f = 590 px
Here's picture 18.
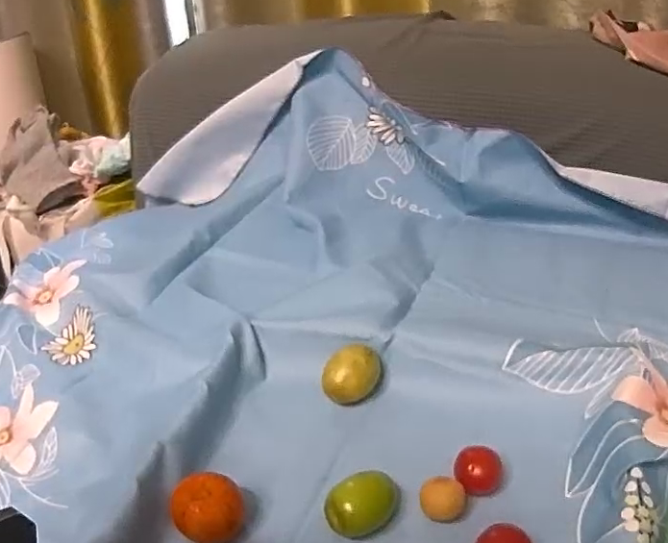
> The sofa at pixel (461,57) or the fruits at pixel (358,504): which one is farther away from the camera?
sofa
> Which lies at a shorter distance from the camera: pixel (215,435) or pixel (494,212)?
pixel (215,435)
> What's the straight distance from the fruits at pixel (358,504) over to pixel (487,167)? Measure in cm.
41.2
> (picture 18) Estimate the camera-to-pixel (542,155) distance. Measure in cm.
58.3
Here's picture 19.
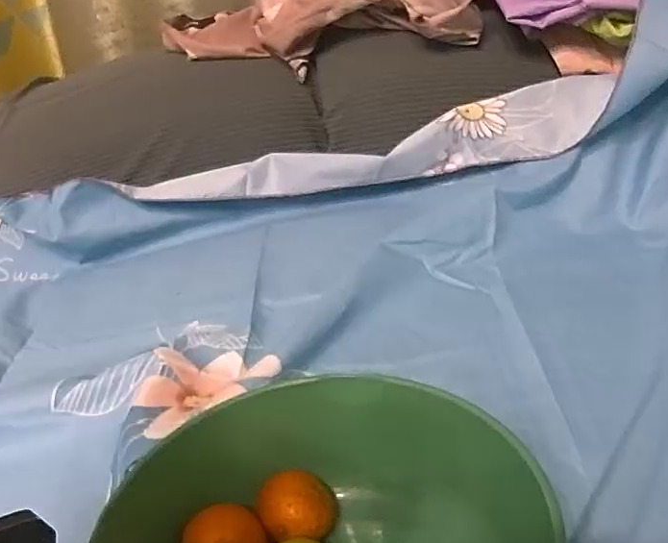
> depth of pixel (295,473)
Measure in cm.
29.6
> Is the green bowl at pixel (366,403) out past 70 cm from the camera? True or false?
false
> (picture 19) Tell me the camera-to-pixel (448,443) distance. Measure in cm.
27.3
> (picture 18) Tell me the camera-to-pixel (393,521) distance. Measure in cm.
30.5
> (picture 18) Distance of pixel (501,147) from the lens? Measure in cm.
58.8
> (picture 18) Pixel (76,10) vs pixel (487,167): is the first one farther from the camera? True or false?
true
